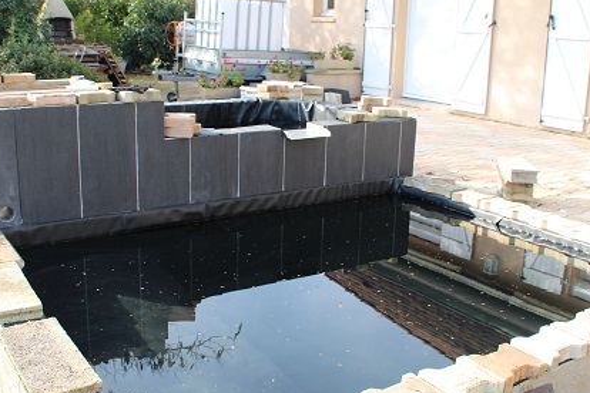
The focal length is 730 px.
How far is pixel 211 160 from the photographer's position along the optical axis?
525 centimetres

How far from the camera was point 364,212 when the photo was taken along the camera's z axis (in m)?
5.87

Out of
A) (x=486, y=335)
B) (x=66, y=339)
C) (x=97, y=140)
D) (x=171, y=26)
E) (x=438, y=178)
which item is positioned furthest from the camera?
(x=171, y=26)

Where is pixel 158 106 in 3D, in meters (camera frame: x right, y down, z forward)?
(-0.91, -0.60, 4.91)

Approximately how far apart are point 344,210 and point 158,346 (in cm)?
257

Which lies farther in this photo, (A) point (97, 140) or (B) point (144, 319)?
(A) point (97, 140)

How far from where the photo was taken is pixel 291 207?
576cm

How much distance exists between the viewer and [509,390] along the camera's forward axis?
2.71 metres

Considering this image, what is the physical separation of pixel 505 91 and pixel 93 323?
8182 millimetres

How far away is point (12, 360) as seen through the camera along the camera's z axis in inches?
106

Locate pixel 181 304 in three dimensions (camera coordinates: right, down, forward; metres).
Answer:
(-0.64, 0.61, 4.14)

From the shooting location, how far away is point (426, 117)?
11011 millimetres

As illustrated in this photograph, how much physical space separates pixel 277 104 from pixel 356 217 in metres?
1.48

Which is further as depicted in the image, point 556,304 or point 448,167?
point 448,167

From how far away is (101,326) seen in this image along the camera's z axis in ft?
12.4

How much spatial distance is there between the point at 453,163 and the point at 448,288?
11.2 ft

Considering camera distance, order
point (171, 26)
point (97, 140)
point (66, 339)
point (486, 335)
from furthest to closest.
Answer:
point (171, 26)
point (97, 140)
point (486, 335)
point (66, 339)

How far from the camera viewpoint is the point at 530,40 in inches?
398

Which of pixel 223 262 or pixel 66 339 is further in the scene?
pixel 223 262

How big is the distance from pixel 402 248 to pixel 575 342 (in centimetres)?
232

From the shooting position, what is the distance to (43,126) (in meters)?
4.50

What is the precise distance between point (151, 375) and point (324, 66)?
1000 centimetres

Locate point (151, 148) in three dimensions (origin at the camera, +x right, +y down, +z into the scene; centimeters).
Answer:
(-97, -32, 496)
